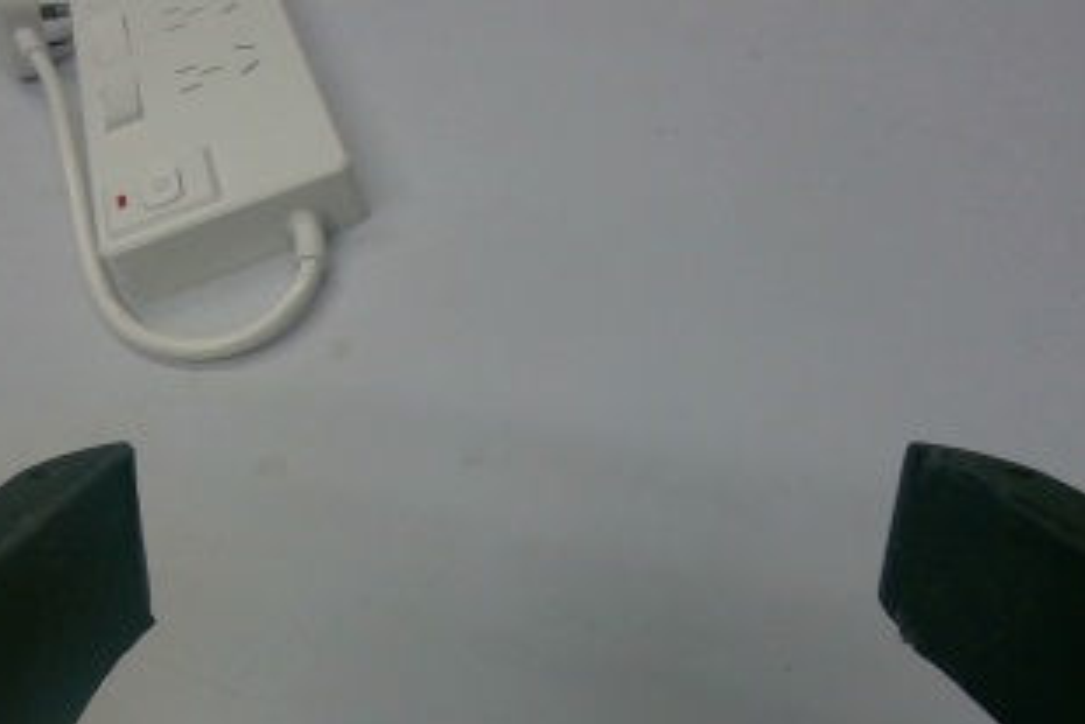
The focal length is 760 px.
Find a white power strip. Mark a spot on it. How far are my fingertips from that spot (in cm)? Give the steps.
Where the fingertips would meet: pixel (500, 463), depth ~ 11.2 cm
White power strip: pixel (222, 187), depth ~ 24.6 cm
Forward = object depth - fingertip depth = 24.6 - 11.2 = 13.4 cm
Right of the fingertips ~ -7.9 cm
Down from the fingertips ~ -8.2 cm
Total distance = sqrt(forward**2 + right**2 + down**2) = sqrt(13.4**2 + (-7.9)**2 + (-8.2)**2) = 17.6 cm
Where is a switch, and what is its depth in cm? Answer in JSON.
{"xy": [117, 96], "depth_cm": 28.2}
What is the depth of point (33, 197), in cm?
30.0
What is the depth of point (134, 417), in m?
0.235
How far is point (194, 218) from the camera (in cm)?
24.1
